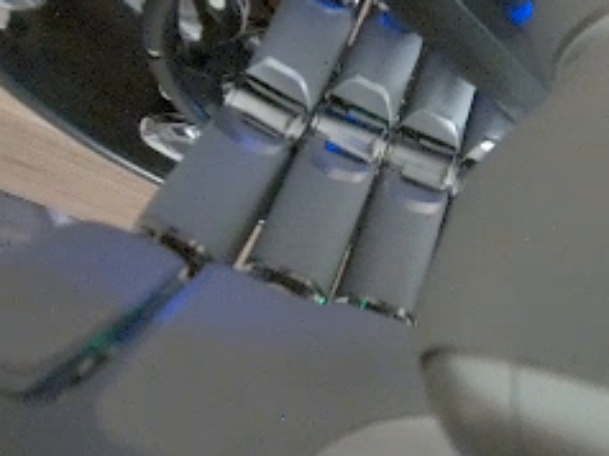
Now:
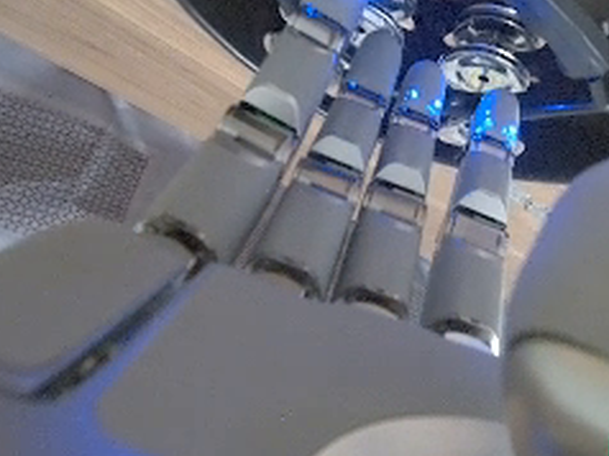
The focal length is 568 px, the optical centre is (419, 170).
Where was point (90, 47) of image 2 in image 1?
[20, 164]
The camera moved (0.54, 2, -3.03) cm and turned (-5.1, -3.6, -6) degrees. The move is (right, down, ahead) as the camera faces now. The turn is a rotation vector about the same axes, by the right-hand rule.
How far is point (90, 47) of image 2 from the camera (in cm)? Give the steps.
Match in image 1: (20, 164)
Lens distortion: small, but non-square pixels can throw off triangulation
Estimated depth ~ 41.9 cm
